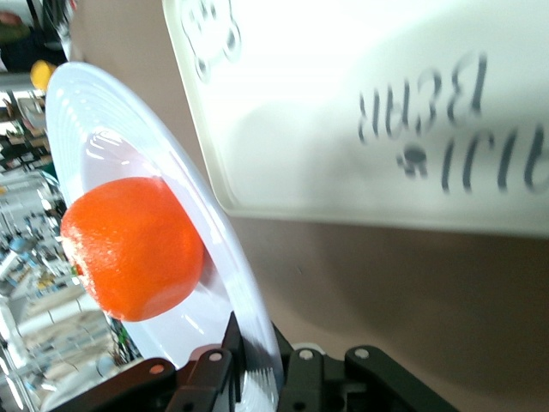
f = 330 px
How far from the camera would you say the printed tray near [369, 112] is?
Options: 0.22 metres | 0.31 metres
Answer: 0.22 metres
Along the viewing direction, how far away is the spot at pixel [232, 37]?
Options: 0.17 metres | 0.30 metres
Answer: 0.30 metres
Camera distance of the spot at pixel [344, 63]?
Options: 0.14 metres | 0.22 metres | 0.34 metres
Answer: 0.22 metres
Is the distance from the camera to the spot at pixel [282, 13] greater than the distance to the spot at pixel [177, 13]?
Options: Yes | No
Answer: No
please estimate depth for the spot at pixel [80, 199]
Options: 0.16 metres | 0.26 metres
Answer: 0.16 metres
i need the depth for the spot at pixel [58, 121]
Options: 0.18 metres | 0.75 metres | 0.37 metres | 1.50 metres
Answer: 0.18 metres
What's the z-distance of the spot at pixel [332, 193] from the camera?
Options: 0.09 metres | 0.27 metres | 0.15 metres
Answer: 0.27 metres
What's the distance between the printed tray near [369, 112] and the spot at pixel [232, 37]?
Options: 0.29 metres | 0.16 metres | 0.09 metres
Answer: 0.16 metres
